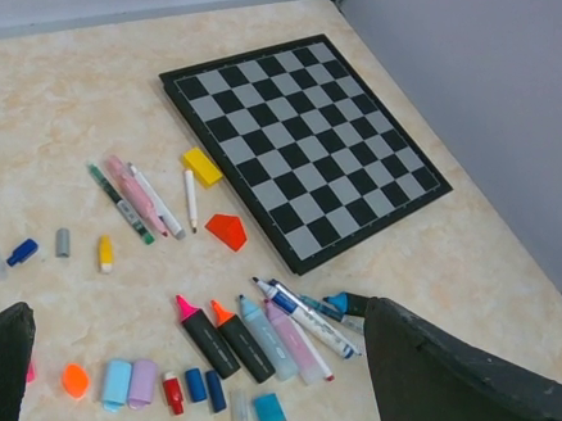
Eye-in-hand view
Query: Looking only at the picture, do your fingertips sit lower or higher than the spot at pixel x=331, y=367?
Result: higher
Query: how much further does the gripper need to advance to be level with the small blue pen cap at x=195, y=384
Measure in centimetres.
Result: 16.1 centimetres
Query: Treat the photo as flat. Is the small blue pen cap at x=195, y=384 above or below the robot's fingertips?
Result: below
